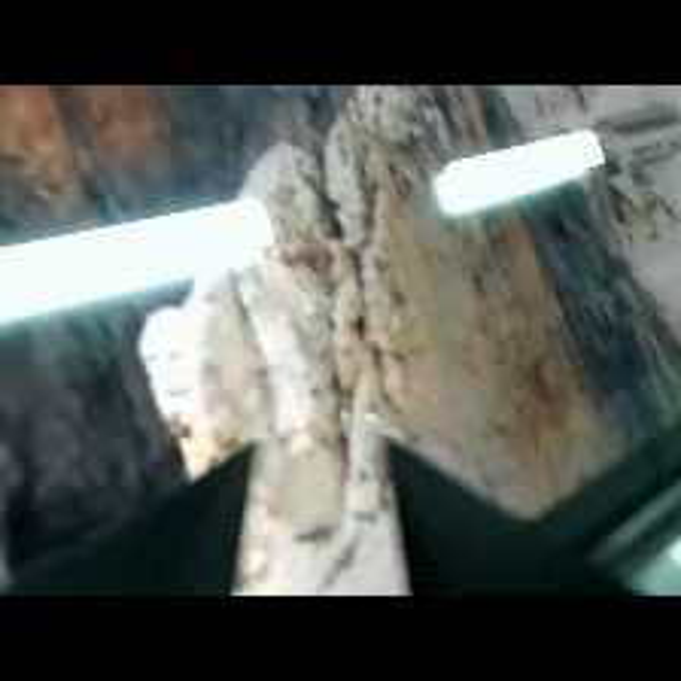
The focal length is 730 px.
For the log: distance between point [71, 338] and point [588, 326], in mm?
375 mm
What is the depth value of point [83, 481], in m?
0.332 m
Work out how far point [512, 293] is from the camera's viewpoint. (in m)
0.503 m
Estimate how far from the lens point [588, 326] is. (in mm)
542 mm
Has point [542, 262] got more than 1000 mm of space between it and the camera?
no
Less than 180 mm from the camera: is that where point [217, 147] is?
no
